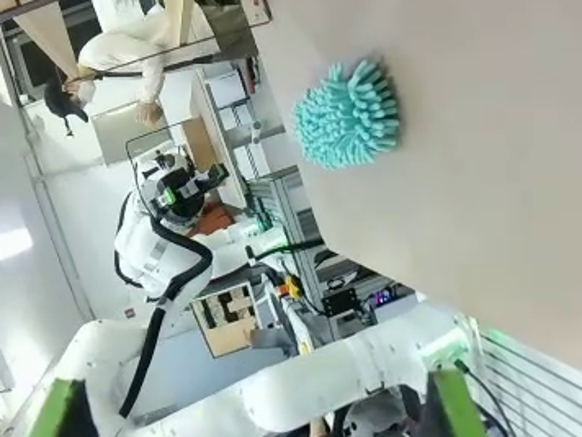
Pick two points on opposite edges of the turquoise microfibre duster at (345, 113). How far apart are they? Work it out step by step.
Actual size ≈ 11.7 cm
Edges: (337, 64), (355, 164)
Size in pixels = √((355 − 337)² + (164 − 64)²) = 102 px
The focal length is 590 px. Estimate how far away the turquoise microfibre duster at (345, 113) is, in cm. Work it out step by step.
Depth = focal length × actual size / size in pixels = 590 × 11.7 / 102 = 67.7 cm
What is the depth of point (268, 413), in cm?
90.7
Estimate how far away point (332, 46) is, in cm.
71.2
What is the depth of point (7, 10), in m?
0.481
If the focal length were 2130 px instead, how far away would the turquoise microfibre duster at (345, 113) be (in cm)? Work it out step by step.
Depth = focal length × actual size / size in pixels = 2130 × 11.7 / 102 = 244.3 cm
